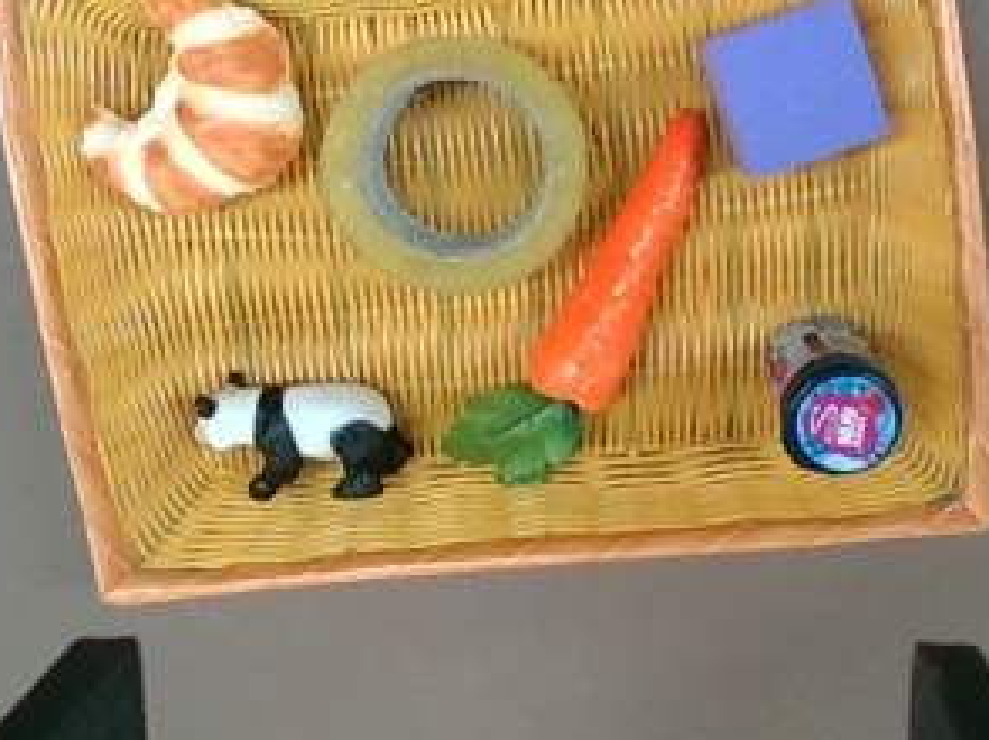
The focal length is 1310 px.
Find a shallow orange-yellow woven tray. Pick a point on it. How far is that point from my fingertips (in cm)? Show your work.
Where the fingertips would meet: at (527, 722), depth ~ 16.4 cm
Shallow orange-yellow woven tray: at (58, 247), depth ~ 55.9 cm
Ahead = object depth - fingertip depth = 55.9 - 16.4 = 39.5 cm
Right of the fingertips ~ -22.6 cm
Down from the fingertips ~ -5.5 cm
Distance = sqrt(ahead**2 + right**2 + down**2) = sqrt(39.5**2 + (-22.6)**2 + (-5.5)**2) = 45.8 cm
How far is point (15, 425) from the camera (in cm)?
62.4
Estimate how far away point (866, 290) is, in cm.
60.1
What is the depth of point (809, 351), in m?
0.565
